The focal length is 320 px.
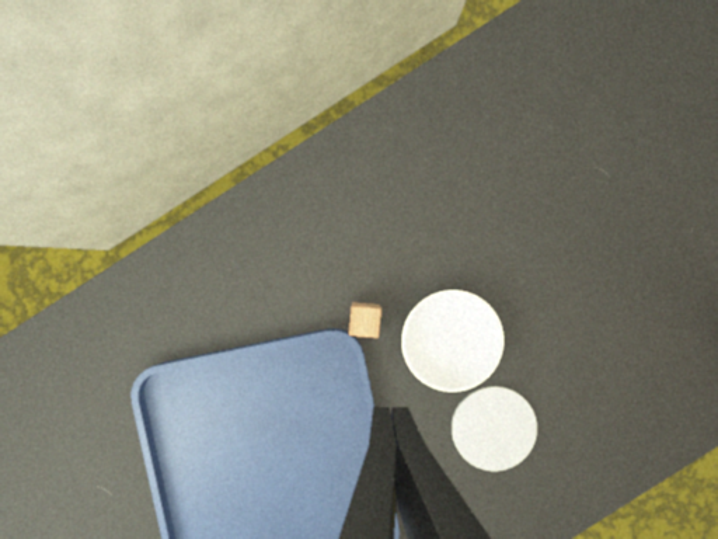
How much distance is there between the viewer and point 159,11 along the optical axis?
0.46m

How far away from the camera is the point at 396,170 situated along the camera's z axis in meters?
0.37

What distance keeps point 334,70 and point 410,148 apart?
2.037 ft

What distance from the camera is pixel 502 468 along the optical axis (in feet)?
1.23

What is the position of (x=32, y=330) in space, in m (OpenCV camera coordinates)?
(-0.376, 0.070, 0.374)

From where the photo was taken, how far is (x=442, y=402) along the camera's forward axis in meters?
0.38

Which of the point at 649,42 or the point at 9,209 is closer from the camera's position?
the point at 649,42

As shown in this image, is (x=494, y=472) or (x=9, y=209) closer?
(x=494, y=472)

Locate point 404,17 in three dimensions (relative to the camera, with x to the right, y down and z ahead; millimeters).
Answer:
(114, -632, 814)

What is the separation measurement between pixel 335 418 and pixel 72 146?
2.172 feet

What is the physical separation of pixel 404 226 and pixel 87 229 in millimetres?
898

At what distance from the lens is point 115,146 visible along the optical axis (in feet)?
2.11

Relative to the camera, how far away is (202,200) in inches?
39.84

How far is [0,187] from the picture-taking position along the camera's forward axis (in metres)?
0.57

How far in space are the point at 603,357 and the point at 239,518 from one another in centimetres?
46.3

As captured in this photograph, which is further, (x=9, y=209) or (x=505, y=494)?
(x=9, y=209)

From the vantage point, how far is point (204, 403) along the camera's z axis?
0.37 meters
